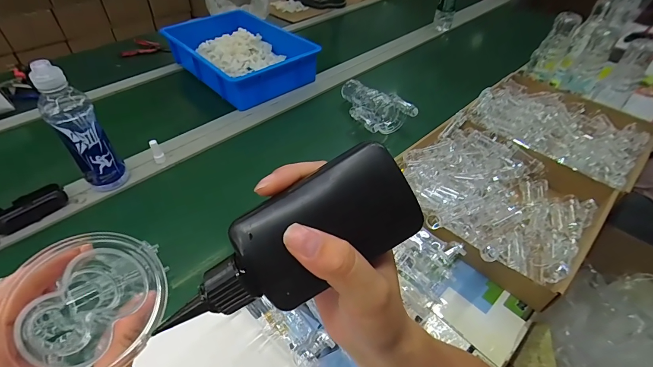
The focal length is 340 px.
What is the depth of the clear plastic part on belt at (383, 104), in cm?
81.1
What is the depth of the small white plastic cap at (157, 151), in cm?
68.2
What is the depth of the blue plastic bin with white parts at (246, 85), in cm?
95.6
